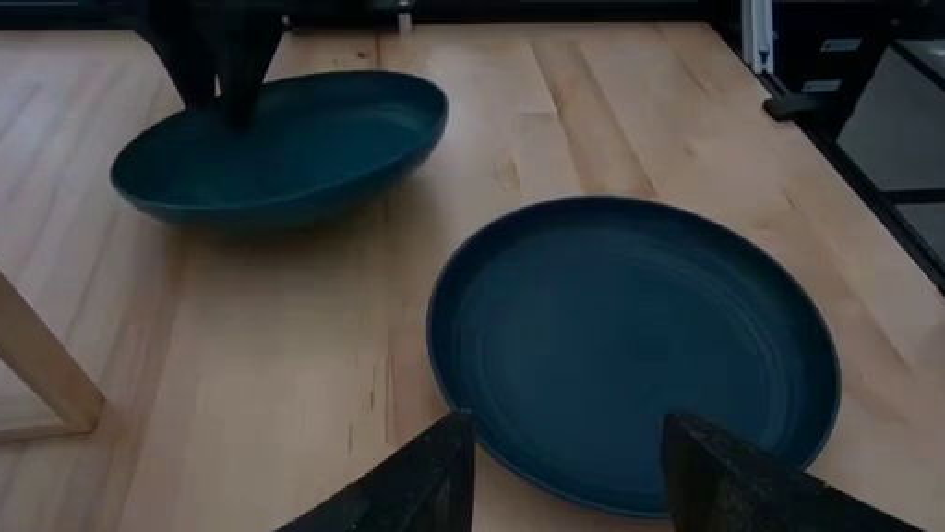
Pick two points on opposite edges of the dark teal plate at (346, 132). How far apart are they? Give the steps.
Physical size ~ 19.6 cm
Edges: (127, 200), (445, 109)
Size in the image = sqrt((445 - 127)**2 + (200 - 109)**2) = 331 px
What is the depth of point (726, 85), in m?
0.525
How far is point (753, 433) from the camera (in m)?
0.279
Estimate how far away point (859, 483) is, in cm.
27.9
